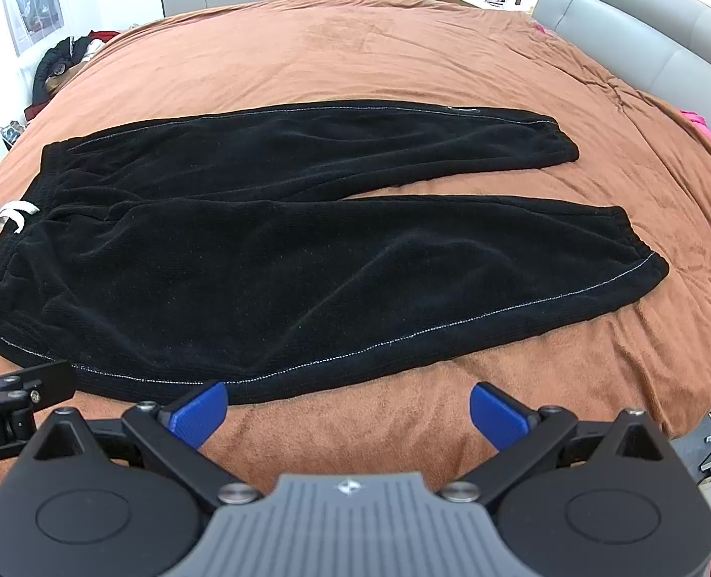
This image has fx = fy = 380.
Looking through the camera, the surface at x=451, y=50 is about 855 millimetres away.
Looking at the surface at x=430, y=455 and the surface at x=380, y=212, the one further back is the surface at x=380, y=212.
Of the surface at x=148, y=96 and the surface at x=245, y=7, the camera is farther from the surface at x=245, y=7.
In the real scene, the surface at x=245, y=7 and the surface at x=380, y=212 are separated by 1175 millimetres, point to point.
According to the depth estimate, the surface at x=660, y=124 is 662 millimetres from the camera.
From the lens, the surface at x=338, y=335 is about 347 millimetres away.
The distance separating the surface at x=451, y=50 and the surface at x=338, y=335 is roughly 907 millimetres.
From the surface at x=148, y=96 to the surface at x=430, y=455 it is 805 millimetres.
